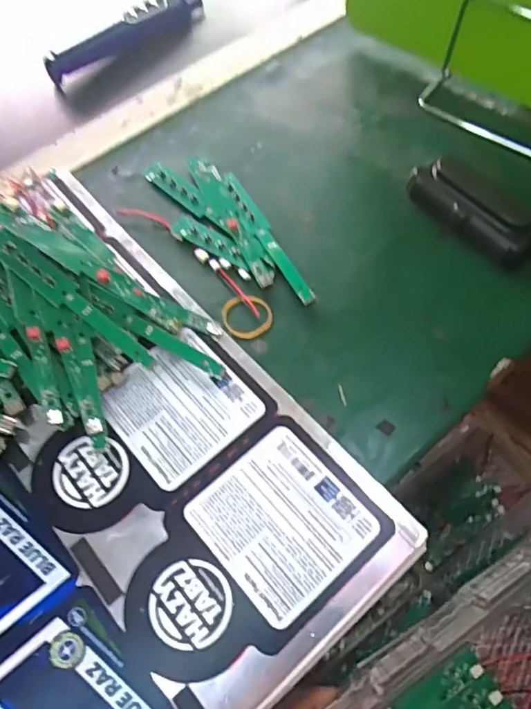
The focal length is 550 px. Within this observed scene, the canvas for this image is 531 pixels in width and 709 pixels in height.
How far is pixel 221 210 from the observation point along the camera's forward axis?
0.420 meters

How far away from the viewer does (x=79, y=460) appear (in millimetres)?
325

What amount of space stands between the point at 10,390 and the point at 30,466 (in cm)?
4.8

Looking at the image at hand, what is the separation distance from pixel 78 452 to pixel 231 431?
9.2 cm

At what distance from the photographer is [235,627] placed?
0.924 feet

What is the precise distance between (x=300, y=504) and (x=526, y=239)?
0.256 m

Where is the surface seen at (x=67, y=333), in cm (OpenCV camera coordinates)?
(-12.4, -1.3, 34.3)

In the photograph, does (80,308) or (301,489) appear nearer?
(301,489)

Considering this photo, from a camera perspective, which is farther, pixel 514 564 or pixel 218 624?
pixel 514 564

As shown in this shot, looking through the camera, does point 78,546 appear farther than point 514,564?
No

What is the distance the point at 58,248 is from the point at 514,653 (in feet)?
1.433

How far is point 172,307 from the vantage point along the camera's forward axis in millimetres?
365

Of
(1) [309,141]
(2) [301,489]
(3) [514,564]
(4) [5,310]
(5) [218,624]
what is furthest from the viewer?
(1) [309,141]

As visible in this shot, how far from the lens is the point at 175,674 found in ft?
0.898

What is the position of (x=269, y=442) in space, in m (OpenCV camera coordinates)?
(0.003, 0.052, 0.326)

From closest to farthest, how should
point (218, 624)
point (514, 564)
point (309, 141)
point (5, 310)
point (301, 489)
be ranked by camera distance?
1. point (218, 624)
2. point (301, 489)
3. point (5, 310)
4. point (514, 564)
5. point (309, 141)

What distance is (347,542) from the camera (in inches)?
11.70

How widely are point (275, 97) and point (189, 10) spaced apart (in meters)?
0.157

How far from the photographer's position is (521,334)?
371 millimetres

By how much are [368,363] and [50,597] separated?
0.232 metres

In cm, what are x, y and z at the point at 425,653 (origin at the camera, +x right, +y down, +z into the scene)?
(11.7, 21.8, 39.9)

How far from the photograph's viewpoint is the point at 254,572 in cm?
29.2

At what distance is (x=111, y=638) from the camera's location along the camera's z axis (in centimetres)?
28.2
